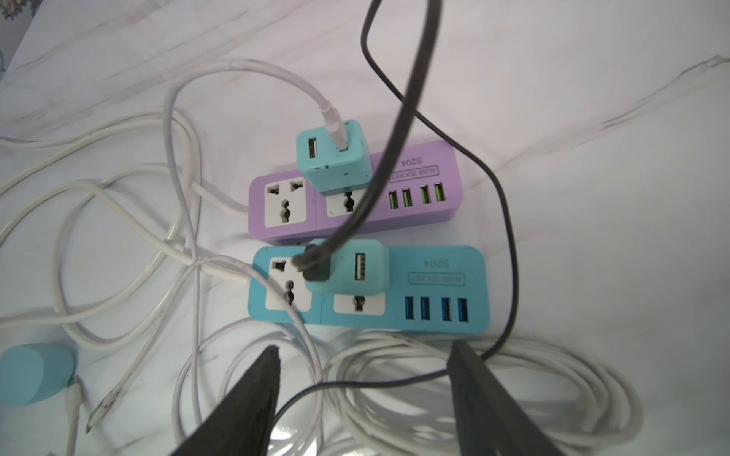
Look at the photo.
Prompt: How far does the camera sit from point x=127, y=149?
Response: 0.279 meters.

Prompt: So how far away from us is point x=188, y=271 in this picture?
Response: 0.213 meters.

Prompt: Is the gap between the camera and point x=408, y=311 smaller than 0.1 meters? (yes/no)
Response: No.

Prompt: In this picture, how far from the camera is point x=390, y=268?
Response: 0.163 meters.

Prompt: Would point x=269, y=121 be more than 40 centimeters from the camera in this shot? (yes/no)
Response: No.

